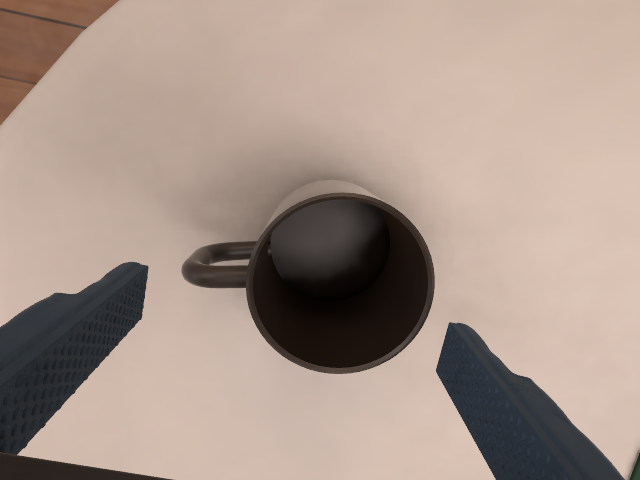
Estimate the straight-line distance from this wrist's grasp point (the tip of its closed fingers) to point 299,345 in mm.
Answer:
32

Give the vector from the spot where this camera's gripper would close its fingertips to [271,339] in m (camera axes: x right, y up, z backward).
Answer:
(-0.012, -0.011, -0.011)

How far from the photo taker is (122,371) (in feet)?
1.05

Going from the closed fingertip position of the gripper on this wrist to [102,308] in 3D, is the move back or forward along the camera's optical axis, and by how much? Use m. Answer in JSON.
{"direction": "back", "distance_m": 0.052}

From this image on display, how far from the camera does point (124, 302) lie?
0.17 meters

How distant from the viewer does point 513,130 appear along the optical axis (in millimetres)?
294

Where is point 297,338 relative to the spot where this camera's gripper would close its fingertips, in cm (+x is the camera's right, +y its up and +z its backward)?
(-0.1, -1.5, -3.3)

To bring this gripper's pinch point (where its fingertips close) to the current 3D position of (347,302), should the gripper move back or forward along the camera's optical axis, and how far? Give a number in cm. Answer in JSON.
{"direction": "forward", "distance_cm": 9.3}

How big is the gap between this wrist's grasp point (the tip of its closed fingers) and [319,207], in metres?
0.10

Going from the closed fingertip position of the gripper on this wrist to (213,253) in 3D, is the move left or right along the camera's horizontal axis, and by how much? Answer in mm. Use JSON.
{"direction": "left", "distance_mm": 49}

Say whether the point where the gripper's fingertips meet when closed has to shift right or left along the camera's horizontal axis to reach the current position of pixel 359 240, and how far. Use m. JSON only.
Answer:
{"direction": "right", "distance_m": 0.034}

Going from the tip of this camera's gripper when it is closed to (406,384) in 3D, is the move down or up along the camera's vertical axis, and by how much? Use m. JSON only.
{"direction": "down", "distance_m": 0.065}

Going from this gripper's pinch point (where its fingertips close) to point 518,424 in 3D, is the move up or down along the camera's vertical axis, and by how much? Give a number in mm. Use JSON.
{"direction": "down", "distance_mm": 19}

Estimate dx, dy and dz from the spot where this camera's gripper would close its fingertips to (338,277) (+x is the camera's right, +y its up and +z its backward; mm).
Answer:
(22, 11, -96)

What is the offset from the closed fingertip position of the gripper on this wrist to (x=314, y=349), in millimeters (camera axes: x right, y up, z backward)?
(7, -19, -29)

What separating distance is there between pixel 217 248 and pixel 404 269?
0.10 metres

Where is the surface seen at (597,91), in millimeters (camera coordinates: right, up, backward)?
(169, 90, -291)

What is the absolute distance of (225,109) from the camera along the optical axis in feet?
0.94

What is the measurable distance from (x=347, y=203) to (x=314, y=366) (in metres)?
0.11

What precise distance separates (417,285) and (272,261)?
3.91 inches
